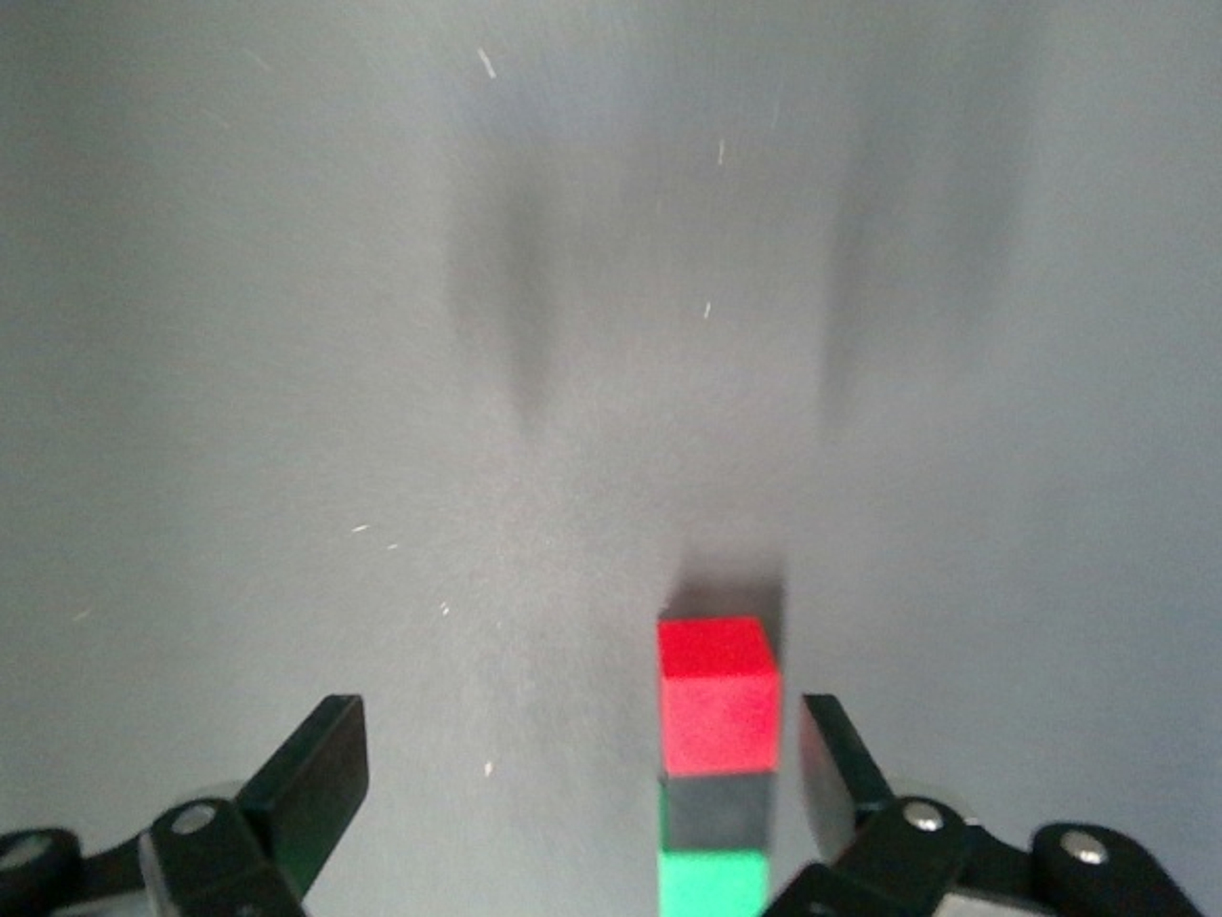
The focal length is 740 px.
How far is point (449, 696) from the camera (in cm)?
27.4
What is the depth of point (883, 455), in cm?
24.8
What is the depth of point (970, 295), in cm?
23.3
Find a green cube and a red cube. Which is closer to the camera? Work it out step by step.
Green cube: at (701, 883), depth ~ 27.4 cm
Red cube: at (715, 660), depth ~ 24.0 cm
Depths: 24.0 < 27.4
Closer to the camera: red cube
